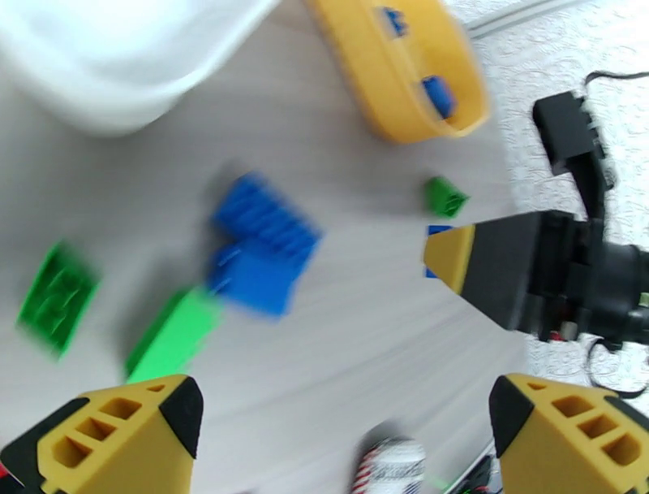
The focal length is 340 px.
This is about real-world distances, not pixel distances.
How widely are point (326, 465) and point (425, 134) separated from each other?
0.921ft

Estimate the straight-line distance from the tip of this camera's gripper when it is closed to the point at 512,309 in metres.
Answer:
0.10

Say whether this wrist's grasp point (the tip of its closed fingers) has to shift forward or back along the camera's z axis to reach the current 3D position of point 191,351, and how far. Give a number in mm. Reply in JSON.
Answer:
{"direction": "forward", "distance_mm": 55}

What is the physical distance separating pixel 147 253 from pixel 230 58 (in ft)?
0.48

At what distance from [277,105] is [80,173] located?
14.9 centimetres

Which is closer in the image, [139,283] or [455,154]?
[139,283]

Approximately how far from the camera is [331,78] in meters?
0.28

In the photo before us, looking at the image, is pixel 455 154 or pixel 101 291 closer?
pixel 101 291

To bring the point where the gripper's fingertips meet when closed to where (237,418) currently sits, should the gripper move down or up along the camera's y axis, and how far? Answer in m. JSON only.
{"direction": "down", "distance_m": 0.064}

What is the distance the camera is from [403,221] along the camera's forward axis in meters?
0.32

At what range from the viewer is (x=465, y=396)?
36.7 cm

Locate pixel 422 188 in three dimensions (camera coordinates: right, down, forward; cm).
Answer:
(9.1, -5.3, 34.5)

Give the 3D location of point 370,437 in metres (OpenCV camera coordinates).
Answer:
(0.031, 0.170, 0.257)

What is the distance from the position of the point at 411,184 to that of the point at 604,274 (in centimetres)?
22.2

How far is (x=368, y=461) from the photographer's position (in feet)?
0.77

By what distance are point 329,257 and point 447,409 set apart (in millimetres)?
240

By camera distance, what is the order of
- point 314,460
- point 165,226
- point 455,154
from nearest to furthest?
point 165,226 < point 314,460 < point 455,154

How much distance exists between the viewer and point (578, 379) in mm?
479

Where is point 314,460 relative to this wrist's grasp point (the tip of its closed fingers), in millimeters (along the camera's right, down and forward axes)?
(-18, 119, 128)

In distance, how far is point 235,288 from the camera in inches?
6.47

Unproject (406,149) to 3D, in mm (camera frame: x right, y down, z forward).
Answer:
(72, -91, 335)

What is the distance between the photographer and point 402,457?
9.33 inches

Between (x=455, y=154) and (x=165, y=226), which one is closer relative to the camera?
(x=165, y=226)

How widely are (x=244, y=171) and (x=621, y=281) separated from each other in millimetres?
236

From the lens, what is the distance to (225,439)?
17.8cm

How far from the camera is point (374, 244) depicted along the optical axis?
0.940 ft

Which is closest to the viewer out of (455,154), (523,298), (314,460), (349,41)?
(523,298)
